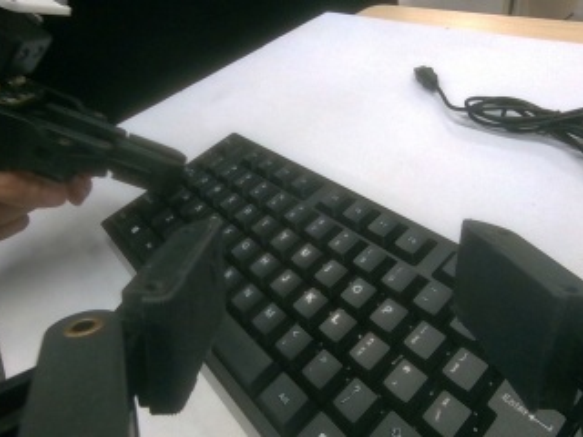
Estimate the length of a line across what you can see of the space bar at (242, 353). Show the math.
Real size ≈ 1.5 cm
Edge pixels: (228, 366), (254, 343)
Size in pixels = √((254 − 228)² + (366 − 343)²) = 35 px
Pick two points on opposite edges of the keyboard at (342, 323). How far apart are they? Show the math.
Real size ≈ 12.8 cm
Edge pixels: (238, 403), (451, 242)
Size in pixels = √((451 − 238)² + (403 − 242)²) = 267 px
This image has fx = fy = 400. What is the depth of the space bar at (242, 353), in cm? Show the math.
Distance = focal length × real size / size in pixels = 400 × 1.5 / 35 = 17.1 cm
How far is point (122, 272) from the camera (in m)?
0.268
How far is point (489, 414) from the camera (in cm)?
14.2
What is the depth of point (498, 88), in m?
0.330
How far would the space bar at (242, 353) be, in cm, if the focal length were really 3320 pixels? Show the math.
Distance = focal length × real size / size in pixels = 3320 × 1.5 / 35 = 142.3 cm
